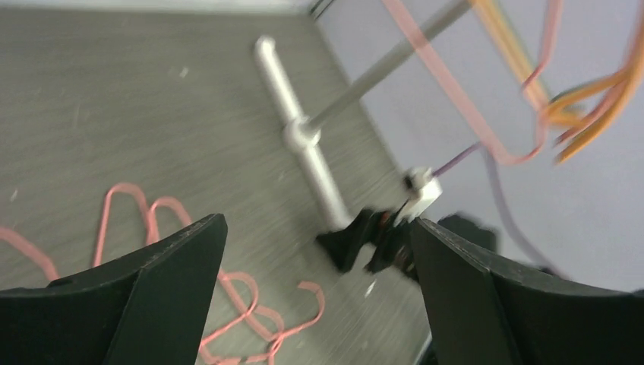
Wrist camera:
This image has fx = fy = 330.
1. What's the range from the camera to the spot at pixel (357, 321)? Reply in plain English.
Estimated at 52.7 cm.
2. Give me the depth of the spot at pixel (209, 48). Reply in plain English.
It's about 52.5 cm away.
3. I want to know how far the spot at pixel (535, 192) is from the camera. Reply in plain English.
Maybe 65.3 cm.
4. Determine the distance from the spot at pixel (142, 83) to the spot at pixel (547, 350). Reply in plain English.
approx 49.1 cm
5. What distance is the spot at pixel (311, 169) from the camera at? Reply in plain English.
56.1 cm.
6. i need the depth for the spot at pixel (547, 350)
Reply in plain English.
Maybe 6.1 cm.
